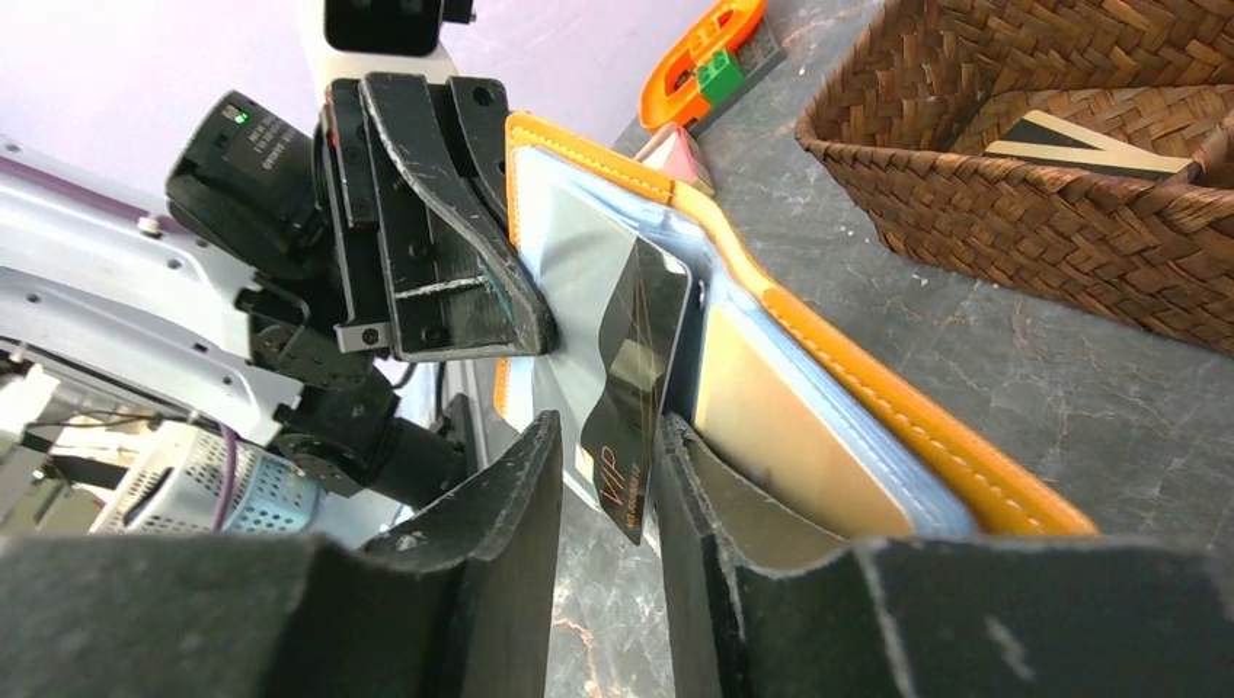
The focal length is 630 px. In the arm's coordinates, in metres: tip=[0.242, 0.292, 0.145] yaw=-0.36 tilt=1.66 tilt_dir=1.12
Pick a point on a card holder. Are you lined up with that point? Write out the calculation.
Card holder: at (945, 479)
Where the gripper would land if lowered vertically: (618, 428)
Gap right in the picture ≈ 0.063 m
Gap up in the picture ≈ -0.043 m
Picture right, in the arm's axes = (cos(yaw), sin(yaw)) = (cos(-0.36), sin(-0.36)) = (0.936, -0.352)
Picture up, in the arm's axes = (-sin(yaw), cos(yaw)) = (0.352, 0.936)
Move = gap right × picture right + gap up × picture up = 0.063 × (0.936, -0.352) + (-0.043) × (0.352, 0.936) = (0.044, -0.062) m
Goal = tip + move = (0.242, 0.292) + (0.044, -0.062) = (0.286, 0.230) m
Length of the move = √(0.044² + (-0.062)²) = 0.076 m
Lined up (within 0.02 m)? 0.076 ≥ 0.02, so no
